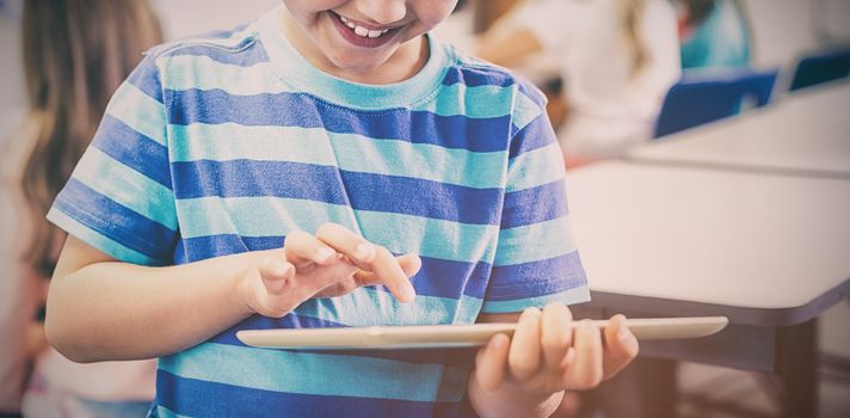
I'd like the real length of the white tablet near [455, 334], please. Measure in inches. 9.4
